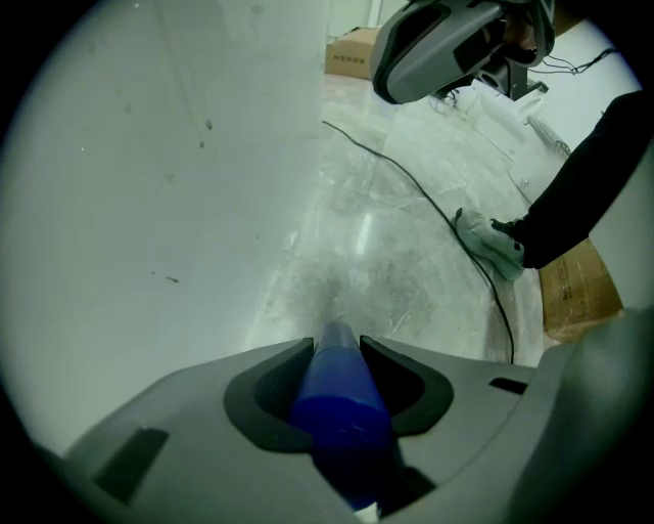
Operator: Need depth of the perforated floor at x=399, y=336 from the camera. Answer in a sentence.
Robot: This photo doesn't show any perforated floor.
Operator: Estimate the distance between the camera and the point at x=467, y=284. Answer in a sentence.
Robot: The z-distance from the camera to the point at x=467, y=284 is 30 cm.
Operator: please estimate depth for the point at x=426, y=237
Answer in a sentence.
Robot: The depth of the point at x=426, y=237 is 33 cm.
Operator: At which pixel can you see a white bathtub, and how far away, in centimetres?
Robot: The camera can't see the white bathtub from here.
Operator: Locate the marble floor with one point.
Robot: x=378, y=257
